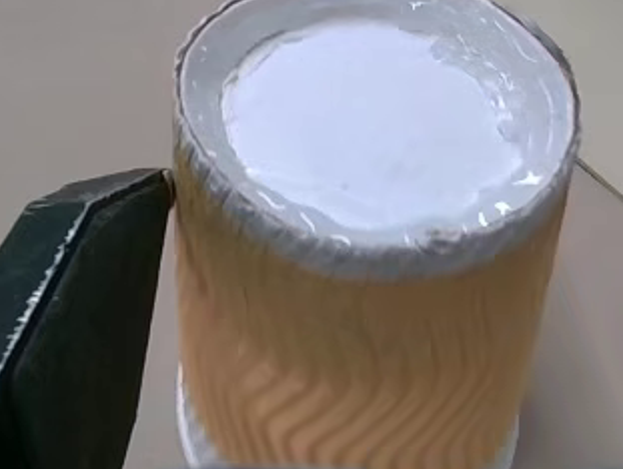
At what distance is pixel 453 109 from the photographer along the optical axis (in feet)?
0.340

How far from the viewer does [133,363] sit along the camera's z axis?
92 millimetres

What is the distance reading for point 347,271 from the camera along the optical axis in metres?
0.088

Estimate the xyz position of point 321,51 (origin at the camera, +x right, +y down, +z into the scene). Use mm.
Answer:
(1, -26, 109)

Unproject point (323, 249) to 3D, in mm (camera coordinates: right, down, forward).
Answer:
(1, 2, 87)

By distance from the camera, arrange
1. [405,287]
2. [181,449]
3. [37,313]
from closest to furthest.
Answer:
[37,313]
[405,287]
[181,449]

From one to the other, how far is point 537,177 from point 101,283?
0.052m

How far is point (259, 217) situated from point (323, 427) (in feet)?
0.105

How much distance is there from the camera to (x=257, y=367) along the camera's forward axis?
0.346 ft

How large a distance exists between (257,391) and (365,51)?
0.049 m

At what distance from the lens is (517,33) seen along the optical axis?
4.45 inches

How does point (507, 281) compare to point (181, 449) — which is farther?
point (181, 449)

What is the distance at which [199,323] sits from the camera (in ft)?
0.374

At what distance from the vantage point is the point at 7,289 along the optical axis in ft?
0.221

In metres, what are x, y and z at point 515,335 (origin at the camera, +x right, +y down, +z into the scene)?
(0.029, 0.014, 0.113)

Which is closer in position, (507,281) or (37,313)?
(37,313)

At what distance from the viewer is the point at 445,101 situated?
0.343 feet

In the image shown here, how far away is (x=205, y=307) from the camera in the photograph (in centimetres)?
10.9

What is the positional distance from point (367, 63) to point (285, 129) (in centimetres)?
1.8

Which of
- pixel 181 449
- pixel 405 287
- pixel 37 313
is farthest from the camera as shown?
pixel 181 449

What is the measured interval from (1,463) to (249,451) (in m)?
0.057
